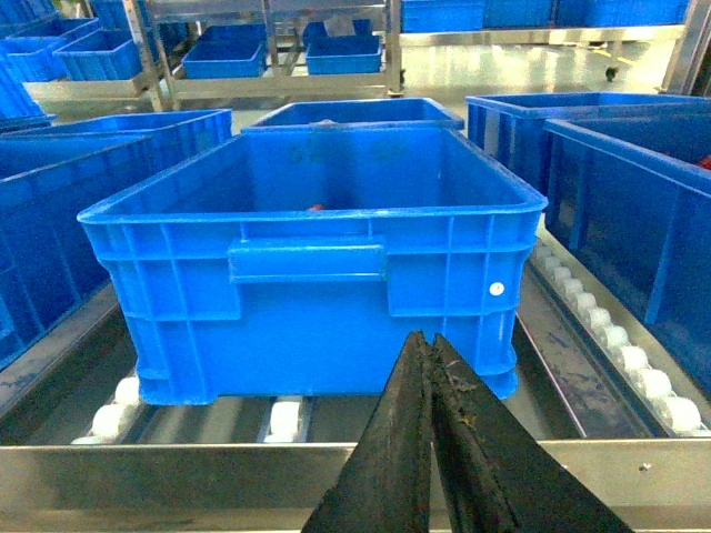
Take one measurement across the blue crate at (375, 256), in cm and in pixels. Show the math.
Physical size ≈ 29.2 cm
Edge pixels: (110, 272), (530, 248)
Apparent size = sqrt((530 - 110)^2 + (272 - 248)^2) = 421 px
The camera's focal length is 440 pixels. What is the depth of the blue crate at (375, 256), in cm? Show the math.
Depth = focal length * physical size / apparent size = 440 * 29.2 / 421 = 30.5 cm
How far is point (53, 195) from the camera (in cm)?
48.2
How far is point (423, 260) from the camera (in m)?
0.298
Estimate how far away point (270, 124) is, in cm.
83.3
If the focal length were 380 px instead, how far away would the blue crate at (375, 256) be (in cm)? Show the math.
Depth = focal length * physical size / apparent size = 380 * 29.2 / 421 = 26.4 cm
